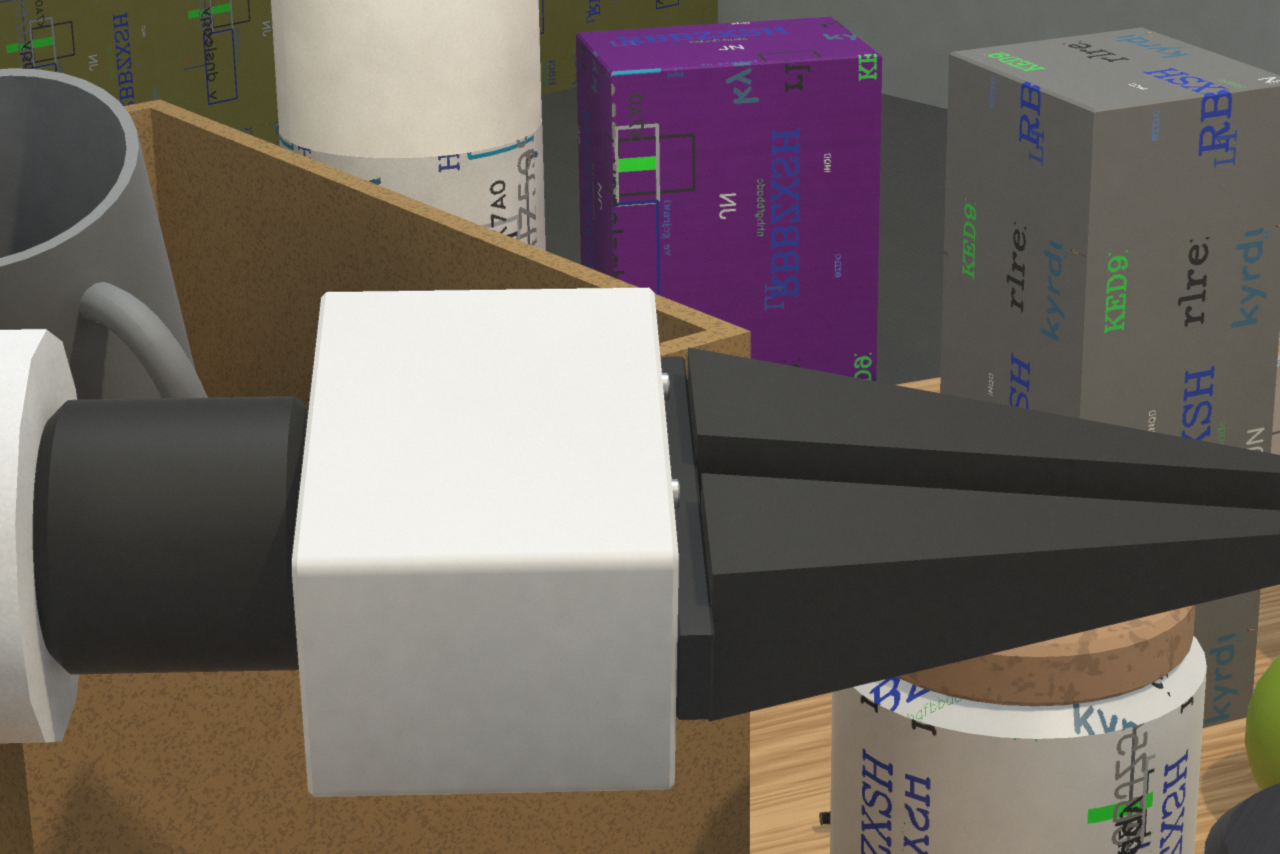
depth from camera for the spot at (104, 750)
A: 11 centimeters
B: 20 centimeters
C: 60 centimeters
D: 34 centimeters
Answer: C: 60 centimeters
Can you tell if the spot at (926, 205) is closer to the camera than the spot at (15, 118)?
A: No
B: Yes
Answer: A: No
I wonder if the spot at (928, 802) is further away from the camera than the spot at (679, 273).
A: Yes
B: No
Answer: B: No
